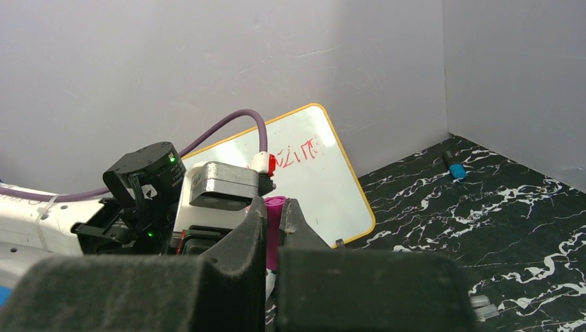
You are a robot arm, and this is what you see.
If you measured from the camera, how much farther would the point at (87, 188) be than the point at (491, 249)?
5.6 inches.
Camera distance of the point at (275, 240)?
4.9 inches.
distance camera the point at (263, 51)
24.2 inches.
Camera-to-point at (300, 25) range?
24.2 inches.
Tell me how far into the scene the point at (391, 137) sits, measured from the camera.
31.2 inches.
